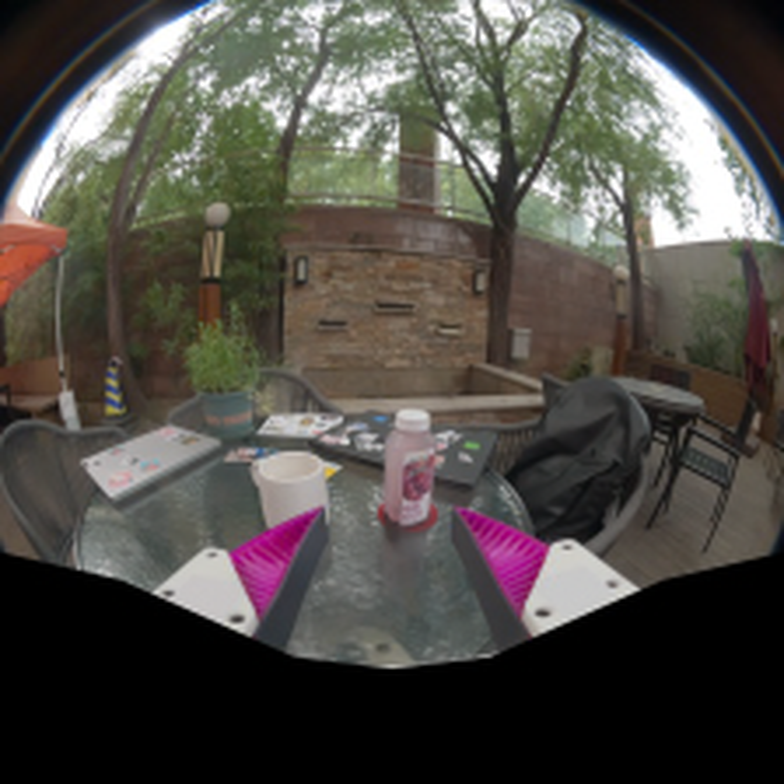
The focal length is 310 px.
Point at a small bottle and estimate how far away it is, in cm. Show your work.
Location: (411, 453)
Edges: (386, 467), (432, 467)
Size in the image = 432 - 386 = 46 px
Actual size ≈ 5.5 cm
Depth = focal length × actual size / size in the image = 310 × 5.5 / 46 = 37.1 cm
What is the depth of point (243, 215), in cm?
242.0
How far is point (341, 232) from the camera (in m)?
3.221
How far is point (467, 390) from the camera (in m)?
3.964
